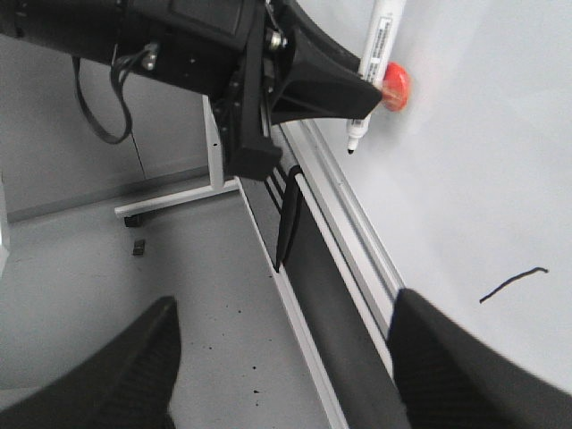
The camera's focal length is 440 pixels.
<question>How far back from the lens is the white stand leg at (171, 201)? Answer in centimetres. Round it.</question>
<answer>121 centimeters</answer>
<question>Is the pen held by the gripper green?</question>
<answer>No, its body is white.</answer>
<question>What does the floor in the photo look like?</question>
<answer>It is a plain grey floor with a few small dark specks.</answer>
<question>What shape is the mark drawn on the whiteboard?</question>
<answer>It is a short, slightly curved line.</answer>
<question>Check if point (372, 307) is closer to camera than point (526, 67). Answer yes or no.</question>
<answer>no</answer>
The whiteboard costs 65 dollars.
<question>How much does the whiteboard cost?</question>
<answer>65 dollars</answer>
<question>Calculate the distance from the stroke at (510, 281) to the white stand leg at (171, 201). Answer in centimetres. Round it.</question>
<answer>106 centimeters</answer>
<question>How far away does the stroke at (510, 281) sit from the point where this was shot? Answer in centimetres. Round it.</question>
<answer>25 centimeters</answer>
